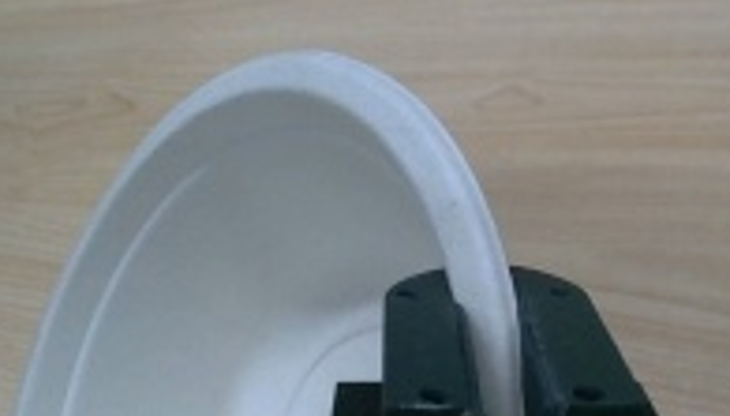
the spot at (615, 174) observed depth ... 22.5 centimeters.
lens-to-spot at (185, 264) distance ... 19.2 centimeters.
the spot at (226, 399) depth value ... 19.3 centimeters.
